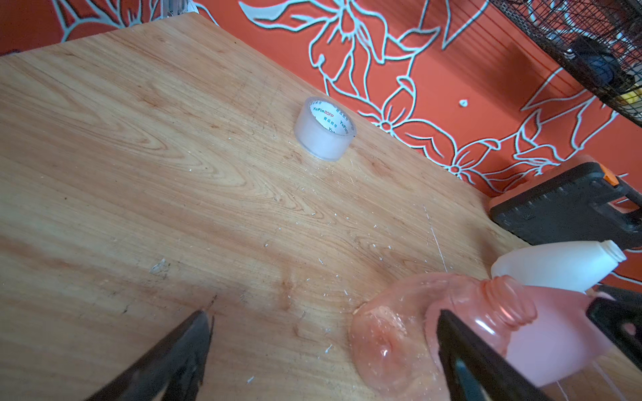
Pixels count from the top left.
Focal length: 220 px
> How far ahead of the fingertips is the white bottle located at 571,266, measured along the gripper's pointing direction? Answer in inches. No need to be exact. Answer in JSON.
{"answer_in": 7}
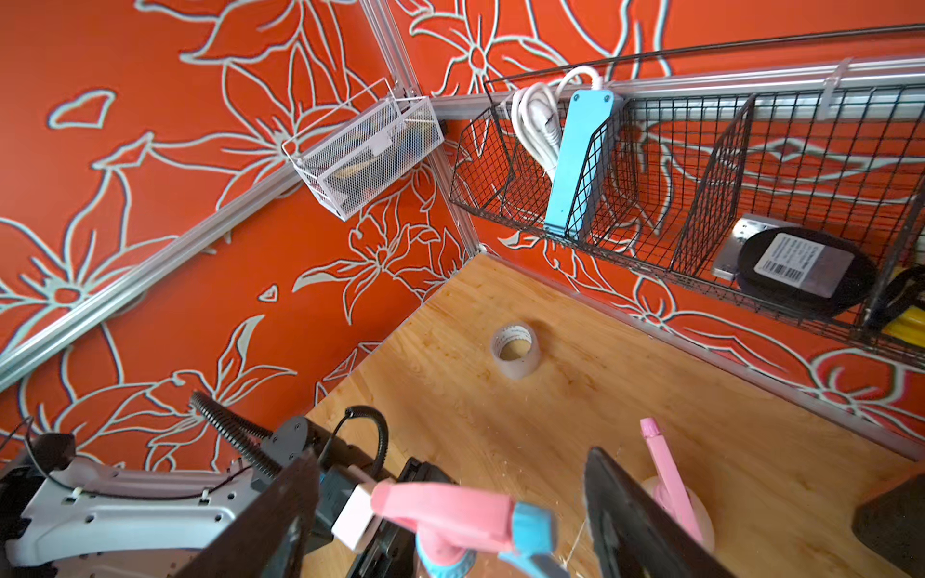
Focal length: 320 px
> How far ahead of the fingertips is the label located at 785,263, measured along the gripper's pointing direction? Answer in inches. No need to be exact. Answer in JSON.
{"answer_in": 7}
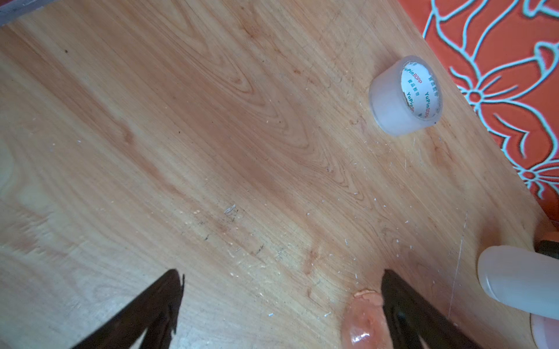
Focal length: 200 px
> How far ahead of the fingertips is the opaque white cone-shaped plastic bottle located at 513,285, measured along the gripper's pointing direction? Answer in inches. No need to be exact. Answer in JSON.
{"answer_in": 5}
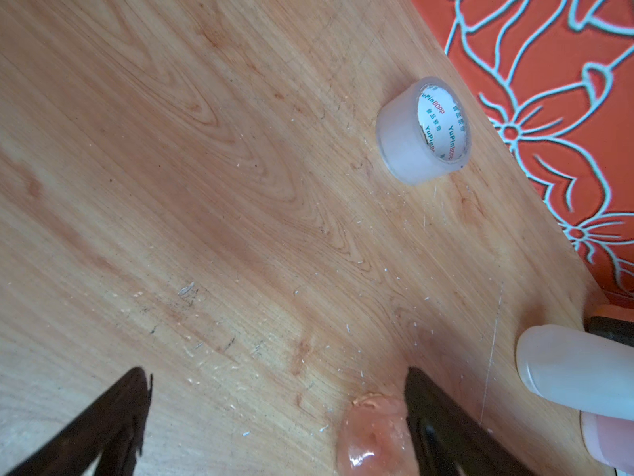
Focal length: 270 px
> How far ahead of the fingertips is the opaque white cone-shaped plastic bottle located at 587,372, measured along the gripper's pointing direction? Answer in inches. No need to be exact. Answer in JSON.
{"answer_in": 5}
